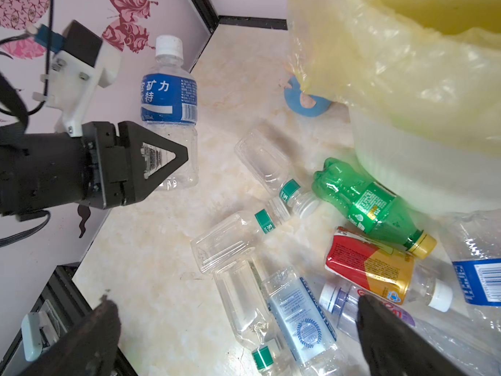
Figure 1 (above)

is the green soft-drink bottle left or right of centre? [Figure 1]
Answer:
right
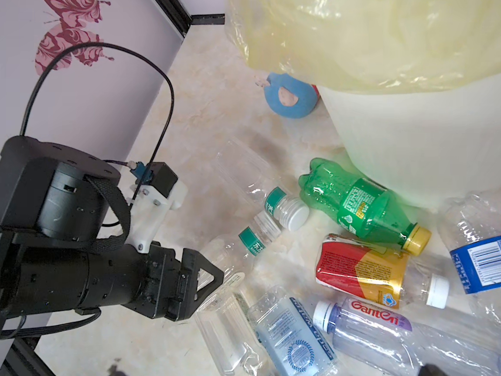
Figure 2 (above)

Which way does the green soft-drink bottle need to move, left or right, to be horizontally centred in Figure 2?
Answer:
left
